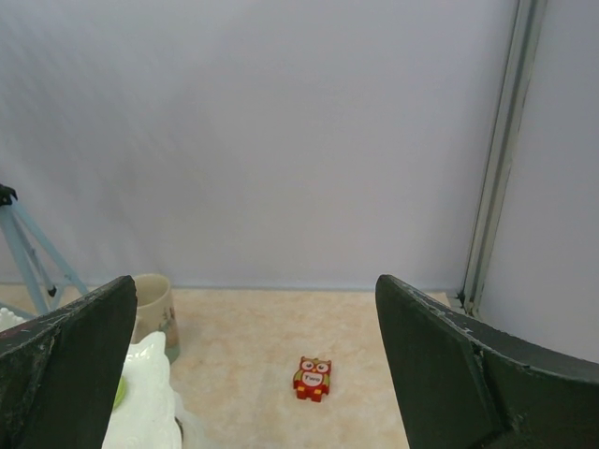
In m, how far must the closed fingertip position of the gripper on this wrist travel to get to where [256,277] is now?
0.732

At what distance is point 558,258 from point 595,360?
137mm

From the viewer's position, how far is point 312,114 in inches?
28.15

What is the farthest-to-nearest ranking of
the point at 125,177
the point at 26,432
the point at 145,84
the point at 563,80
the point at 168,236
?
the point at 168,236 → the point at 125,177 → the point at 145,84 → the point at 563,80 → the point at 26,432

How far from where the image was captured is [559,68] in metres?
0.576

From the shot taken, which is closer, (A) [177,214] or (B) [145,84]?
(B) [145,84]

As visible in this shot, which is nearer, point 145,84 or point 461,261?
point 145,84

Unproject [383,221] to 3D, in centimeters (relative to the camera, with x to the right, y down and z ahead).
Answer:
(16.0, -0.6, 79.9)

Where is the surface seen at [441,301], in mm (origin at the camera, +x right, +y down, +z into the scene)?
(275, 151, 814)

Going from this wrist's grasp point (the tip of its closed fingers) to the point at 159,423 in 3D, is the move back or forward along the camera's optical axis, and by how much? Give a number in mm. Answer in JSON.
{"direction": "forward", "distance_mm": 125}

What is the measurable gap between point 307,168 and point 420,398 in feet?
2.182

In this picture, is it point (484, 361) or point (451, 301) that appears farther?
point (451, 301)

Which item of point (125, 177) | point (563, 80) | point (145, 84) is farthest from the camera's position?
point (125, 177)

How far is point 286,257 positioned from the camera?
84.6cm

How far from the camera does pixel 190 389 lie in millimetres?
619

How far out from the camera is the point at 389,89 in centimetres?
69.2

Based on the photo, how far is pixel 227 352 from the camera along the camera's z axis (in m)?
0.689

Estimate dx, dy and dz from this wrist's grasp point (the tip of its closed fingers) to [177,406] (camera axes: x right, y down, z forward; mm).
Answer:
(-72, 110, 136)

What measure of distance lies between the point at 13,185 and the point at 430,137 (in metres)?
0.837

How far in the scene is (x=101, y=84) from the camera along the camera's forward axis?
704 millimetres

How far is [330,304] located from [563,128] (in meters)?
0.470

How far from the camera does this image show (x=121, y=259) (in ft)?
2.855

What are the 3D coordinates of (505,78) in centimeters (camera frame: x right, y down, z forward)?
(32.7, -23.3, 67.0)

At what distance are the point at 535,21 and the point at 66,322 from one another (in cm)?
73.5

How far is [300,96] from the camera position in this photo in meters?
0.702

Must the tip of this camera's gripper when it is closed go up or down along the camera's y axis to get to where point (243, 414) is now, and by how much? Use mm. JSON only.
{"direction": "down", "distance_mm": 255}

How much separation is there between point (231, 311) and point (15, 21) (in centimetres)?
64.9
